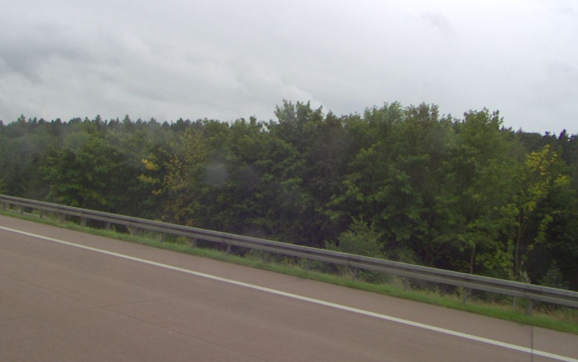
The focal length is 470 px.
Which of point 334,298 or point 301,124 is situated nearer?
point 334,298

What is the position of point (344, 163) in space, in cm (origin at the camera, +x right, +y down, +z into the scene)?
(486, -147, 4209)

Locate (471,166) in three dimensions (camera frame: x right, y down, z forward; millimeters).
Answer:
(14645, -1101, 39202)

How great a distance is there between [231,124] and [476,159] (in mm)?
24661

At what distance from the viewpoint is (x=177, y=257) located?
41.0 feet

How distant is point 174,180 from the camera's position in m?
50.3

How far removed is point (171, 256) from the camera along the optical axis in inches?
490

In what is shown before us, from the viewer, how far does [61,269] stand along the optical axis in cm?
816

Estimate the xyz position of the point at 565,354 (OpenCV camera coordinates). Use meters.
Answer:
(4.25, 2.58, 7.41)

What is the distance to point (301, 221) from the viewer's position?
42.3 meters

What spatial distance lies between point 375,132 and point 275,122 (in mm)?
14460

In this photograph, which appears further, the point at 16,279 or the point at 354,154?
the point at 354,154

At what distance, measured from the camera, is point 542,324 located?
385 inches

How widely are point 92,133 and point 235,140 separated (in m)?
22.9

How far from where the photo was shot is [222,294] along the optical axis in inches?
318

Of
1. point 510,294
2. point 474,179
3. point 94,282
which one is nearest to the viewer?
point 94,282

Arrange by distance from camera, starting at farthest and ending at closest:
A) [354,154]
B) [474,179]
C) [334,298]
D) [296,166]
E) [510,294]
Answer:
[354,154] > [296,166] > [474,179] > [510,294] > [334,298]

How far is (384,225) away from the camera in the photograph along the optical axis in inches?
1746

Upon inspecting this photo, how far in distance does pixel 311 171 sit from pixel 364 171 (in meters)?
4.67

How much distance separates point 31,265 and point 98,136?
56909 millimetres

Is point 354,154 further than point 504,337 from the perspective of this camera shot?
Yes

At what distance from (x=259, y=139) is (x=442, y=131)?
55.3ft

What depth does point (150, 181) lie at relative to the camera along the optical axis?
51.2 m
